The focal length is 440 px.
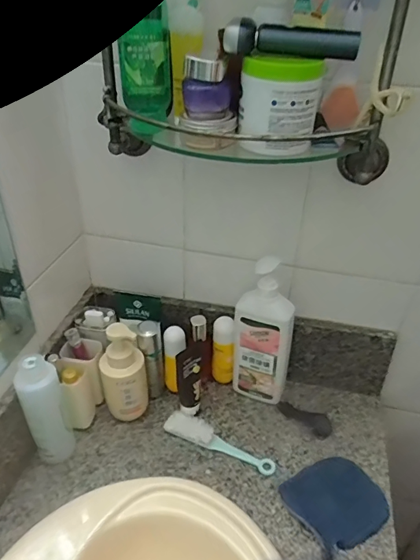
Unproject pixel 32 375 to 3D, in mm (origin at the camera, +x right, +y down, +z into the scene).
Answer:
(-259, 139, 642)

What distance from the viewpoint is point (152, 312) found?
789mm

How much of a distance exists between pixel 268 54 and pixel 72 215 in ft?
1.46

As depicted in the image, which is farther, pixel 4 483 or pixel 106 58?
pixel 4 483

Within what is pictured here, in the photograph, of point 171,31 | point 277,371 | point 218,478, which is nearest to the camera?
point 171,31

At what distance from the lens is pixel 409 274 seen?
2.399ft

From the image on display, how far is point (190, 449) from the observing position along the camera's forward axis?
764mm

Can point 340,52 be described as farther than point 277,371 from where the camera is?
No

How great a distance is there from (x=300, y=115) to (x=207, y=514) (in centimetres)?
56.6

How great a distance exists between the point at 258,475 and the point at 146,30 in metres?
0.66

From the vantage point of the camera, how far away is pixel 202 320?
799 mm

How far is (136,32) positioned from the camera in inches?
19.61

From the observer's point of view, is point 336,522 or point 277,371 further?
point 277,371

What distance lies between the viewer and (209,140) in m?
0.51

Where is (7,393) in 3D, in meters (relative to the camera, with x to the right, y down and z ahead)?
(-0.306, 0.171, 0.663)

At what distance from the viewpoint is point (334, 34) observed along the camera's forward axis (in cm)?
43.8

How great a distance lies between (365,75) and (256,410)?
0.58 metres

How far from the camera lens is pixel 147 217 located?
77.8 centimetres

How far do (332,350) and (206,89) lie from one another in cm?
53.2

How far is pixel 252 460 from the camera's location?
0.74m

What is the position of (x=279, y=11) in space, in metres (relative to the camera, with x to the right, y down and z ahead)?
(0.081, -0.314, 0.513)

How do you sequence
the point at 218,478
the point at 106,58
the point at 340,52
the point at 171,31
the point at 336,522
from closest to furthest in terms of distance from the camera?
the point at 340,52, the point at 171,31, the point at 106,58, the point at 336,522, the point at 218,478

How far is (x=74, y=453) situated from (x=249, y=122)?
60.0cm
